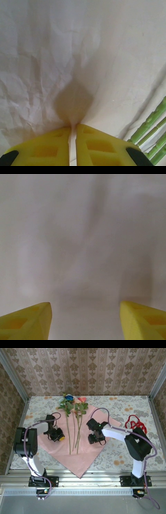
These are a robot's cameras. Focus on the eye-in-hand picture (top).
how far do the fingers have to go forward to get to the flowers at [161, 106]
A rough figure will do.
roughly 3cm
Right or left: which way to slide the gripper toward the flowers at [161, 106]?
right
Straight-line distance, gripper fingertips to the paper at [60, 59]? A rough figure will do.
roughly 5cm
